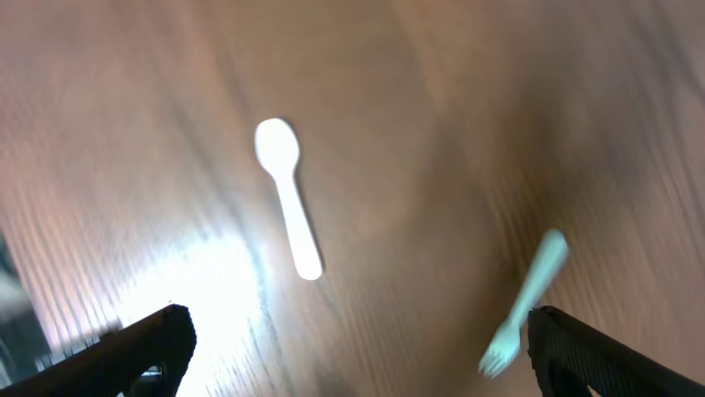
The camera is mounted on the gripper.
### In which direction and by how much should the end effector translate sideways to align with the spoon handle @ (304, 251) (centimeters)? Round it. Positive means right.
-5

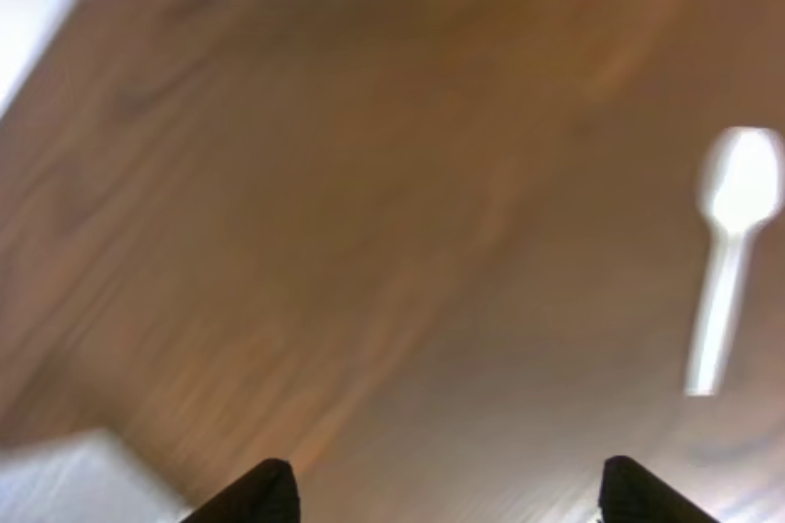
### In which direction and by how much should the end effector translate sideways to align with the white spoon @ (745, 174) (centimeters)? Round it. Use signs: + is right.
19

